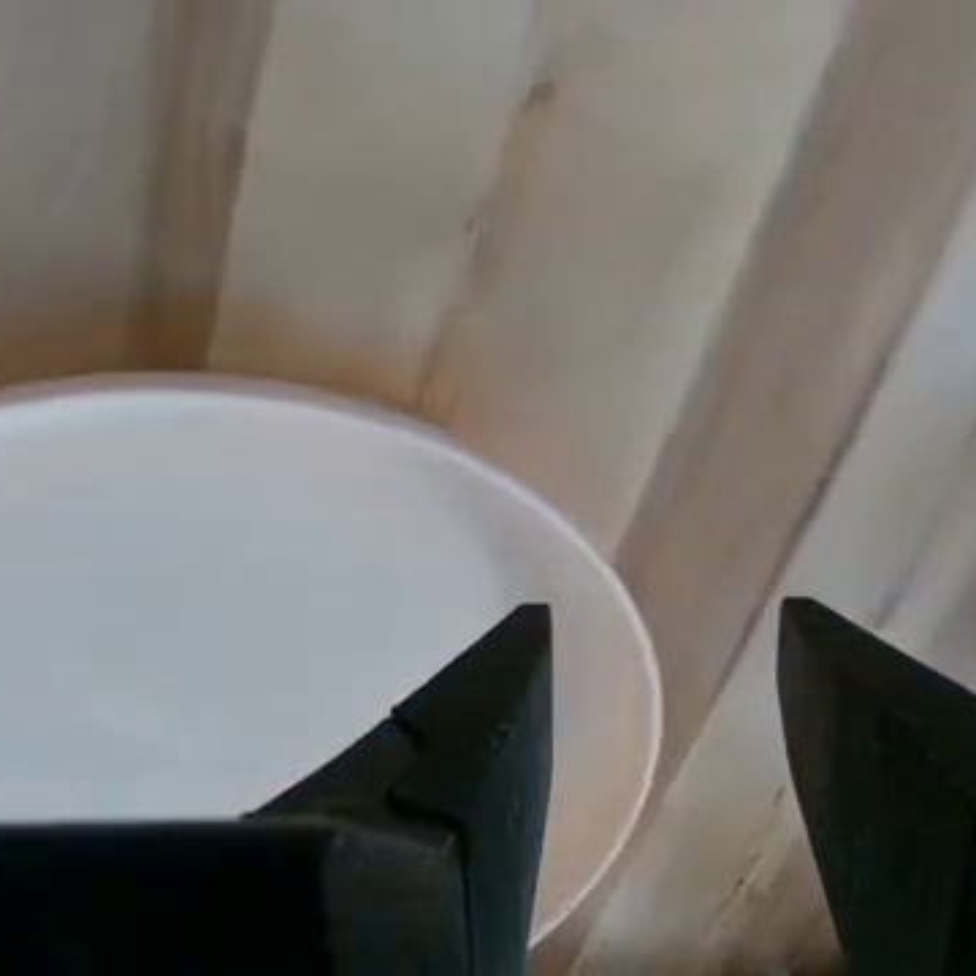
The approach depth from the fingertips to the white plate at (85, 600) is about 0.053 meters.
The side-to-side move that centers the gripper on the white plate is 0.106 meters left.
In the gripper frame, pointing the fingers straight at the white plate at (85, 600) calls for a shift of 0.106 meters left and 0.023 meters down.
